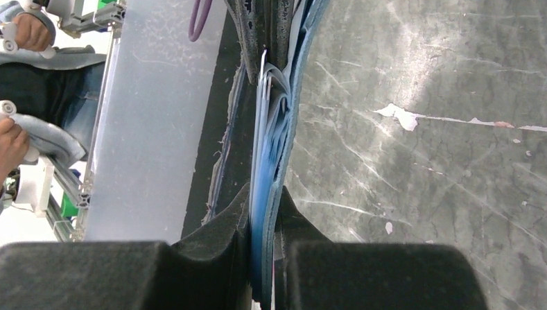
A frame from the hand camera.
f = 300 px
Please tell me the depth of point (x=376, y=11) as seen from the camera. Round it. Answer: 25 centimeters.
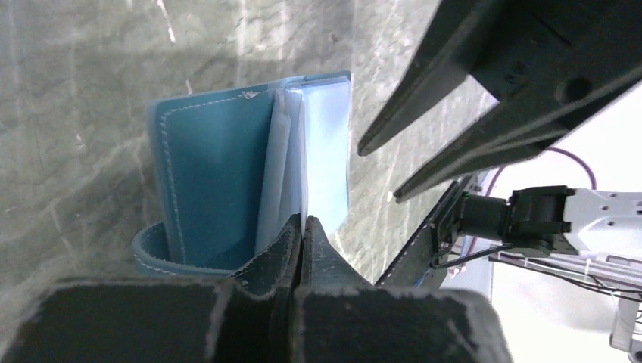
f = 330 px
Please tell me the depth of point (x=441, y=311) as seen from the camera. Round it. Answer: 3 centimeters.
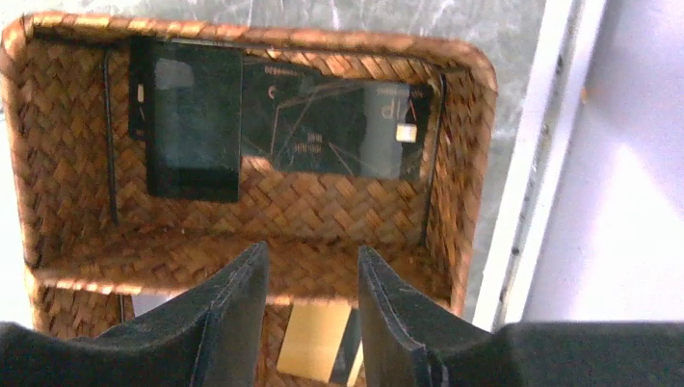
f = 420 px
Please tell me the depth of point (x=359, y=256) as seen from the camera. Round it. Answer: 13 centimeters.
